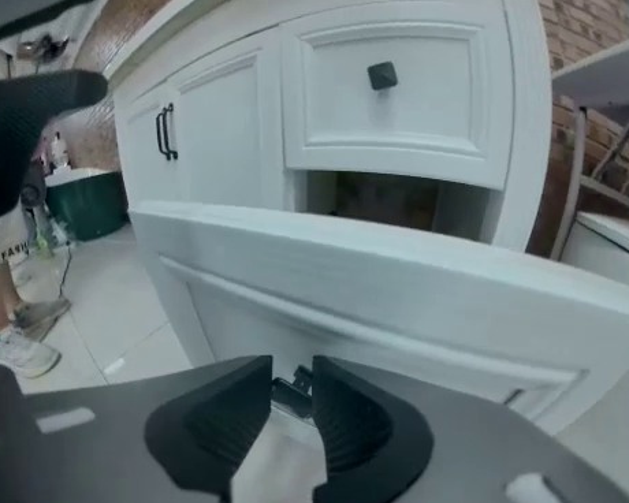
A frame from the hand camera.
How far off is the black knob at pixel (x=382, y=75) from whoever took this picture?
18.9 centimetres
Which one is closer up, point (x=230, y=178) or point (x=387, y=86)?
point (x=387, y=86)
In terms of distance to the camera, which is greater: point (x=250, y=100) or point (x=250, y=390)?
point (x=250, y=100)
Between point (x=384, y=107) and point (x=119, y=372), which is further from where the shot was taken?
point (x=119, y=372)
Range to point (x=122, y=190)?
140.2 centimetres
